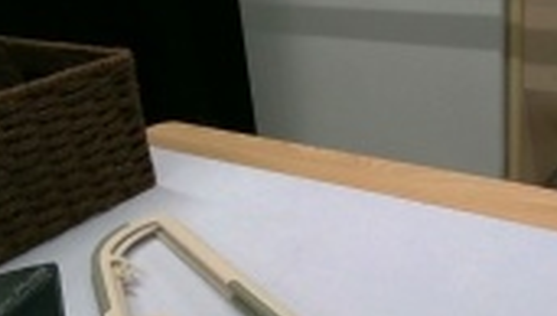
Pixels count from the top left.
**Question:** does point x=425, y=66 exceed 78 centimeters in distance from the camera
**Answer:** Yes

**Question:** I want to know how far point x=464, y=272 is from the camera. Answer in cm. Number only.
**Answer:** 43.7

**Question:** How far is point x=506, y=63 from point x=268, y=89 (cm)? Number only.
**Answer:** 62.3

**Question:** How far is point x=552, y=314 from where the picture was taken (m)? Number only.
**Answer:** 0.385

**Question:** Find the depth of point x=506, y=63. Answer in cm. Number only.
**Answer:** 153.5

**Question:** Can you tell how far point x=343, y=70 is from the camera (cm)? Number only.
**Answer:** 175.1

